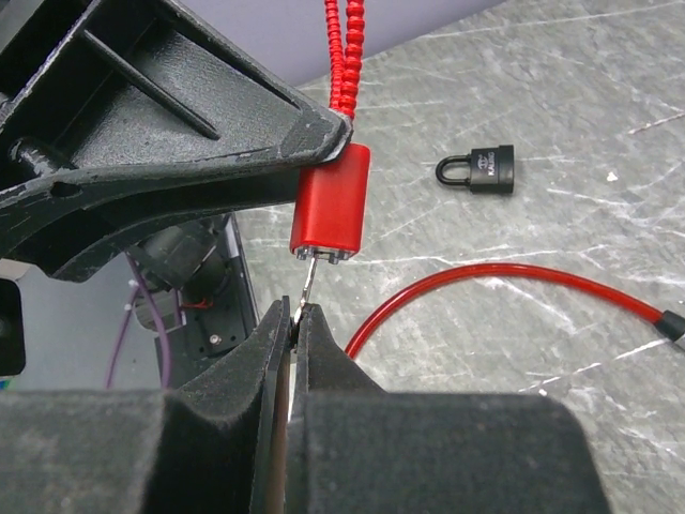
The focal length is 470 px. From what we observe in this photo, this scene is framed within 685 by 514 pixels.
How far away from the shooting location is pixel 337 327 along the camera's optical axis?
0.523 meters

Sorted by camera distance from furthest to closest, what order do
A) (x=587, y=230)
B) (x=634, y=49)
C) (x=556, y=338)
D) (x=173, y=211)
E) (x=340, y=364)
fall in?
(x=634, y=49), (x=587, y=230), (x=556, y=338), (x=173, y=211), (x=340, y=364)

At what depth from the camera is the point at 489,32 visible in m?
0.666

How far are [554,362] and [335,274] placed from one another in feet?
0.810

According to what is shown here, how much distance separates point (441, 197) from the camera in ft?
1.863

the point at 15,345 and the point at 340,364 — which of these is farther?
the point at 15,345

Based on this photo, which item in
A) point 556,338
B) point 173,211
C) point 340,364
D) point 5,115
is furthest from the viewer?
point 556,338

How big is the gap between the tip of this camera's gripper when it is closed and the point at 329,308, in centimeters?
38.8

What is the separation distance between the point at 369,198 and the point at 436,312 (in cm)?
16.8

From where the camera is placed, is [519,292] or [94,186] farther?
[519,292]

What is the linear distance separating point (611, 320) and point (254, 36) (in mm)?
558

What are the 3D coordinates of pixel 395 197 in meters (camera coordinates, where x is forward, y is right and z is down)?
(0.581, 0.065, -0.074)

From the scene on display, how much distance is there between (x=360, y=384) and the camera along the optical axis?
0.262 feet

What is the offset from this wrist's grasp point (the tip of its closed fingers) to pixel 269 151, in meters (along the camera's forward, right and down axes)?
(-0.022, -0.006, -0.047)

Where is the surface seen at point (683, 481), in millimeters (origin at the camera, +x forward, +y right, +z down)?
(407, 288, 190)

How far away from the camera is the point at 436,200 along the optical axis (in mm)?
567

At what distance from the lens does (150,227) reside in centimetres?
17.4

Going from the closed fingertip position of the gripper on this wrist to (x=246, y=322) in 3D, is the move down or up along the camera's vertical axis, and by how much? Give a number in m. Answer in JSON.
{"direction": "down", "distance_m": 0.059}

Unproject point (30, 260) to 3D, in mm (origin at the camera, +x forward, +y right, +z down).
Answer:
(166, -116, 1)

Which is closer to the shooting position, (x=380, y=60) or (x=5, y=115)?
(x=5, y=115)

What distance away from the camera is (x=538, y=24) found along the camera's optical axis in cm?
65.4

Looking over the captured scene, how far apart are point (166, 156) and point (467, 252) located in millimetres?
443

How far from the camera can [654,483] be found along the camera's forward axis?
0.410 metres

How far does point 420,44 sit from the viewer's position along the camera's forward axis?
26.84 inches

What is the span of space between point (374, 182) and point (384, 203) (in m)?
0.036

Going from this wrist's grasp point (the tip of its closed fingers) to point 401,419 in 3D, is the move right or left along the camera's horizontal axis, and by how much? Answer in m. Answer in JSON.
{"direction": "right", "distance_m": 0.019}

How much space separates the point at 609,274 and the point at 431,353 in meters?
0.200
